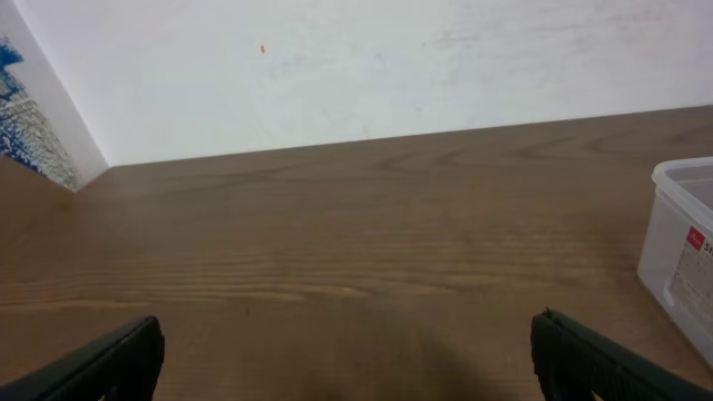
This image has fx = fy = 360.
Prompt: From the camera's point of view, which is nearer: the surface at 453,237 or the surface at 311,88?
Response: The surface at 453,237.

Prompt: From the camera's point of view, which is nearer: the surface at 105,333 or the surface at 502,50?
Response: The surface at 105,333.

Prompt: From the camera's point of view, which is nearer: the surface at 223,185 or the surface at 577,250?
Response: The surface at 577,250.

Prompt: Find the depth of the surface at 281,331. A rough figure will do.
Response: Around 301 millimetres.

